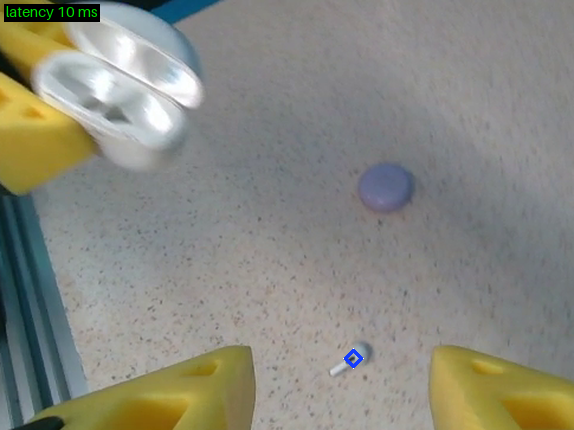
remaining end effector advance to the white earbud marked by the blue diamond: 7.5 inches
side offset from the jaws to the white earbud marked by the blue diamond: 0.5 inches right
